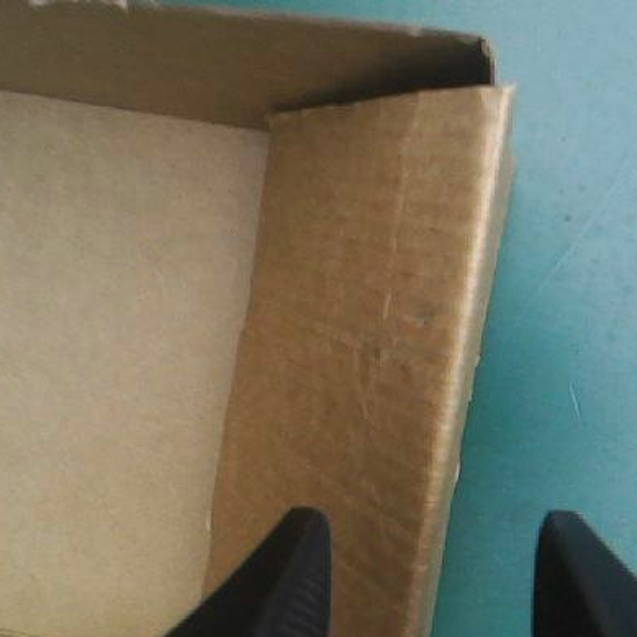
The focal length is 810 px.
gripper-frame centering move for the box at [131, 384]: 93 mm left, 25 mm down
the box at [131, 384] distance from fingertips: 163 mm
